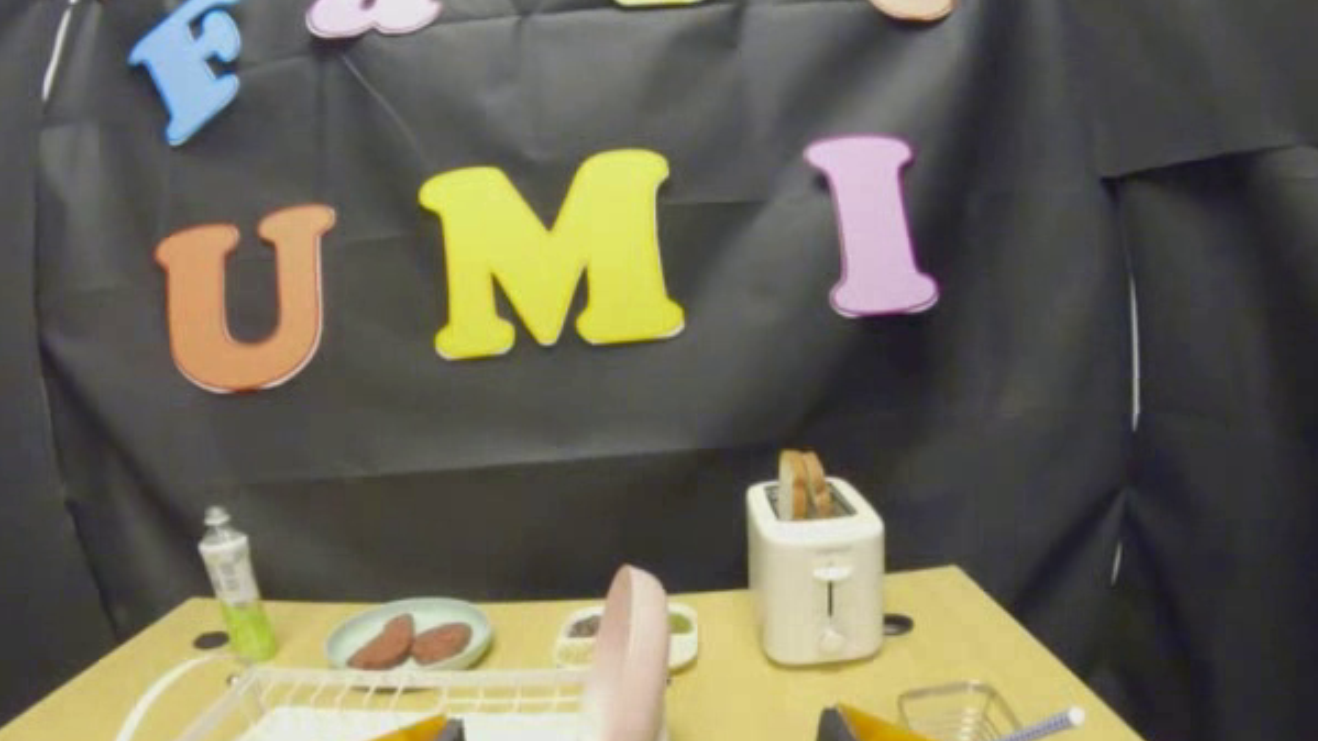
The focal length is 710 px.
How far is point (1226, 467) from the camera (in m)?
0.715
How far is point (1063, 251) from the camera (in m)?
0.877
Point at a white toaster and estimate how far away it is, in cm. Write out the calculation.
Pixel: (808, 555)
Edge pixels: (748, 575), (882, 568)
Size in the image = √((882 - 748)² + (575 - 568)²) = 134 px
Real size ≈ 12.5 cm
Distance = focal length · real size / size in the image = 710 · 12.5 / 134 = 66.2 cm
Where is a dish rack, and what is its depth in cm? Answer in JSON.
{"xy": [289, 713], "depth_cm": 56.1}
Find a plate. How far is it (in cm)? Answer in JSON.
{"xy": [436, 610], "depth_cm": 81.6}
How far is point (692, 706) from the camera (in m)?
0.588
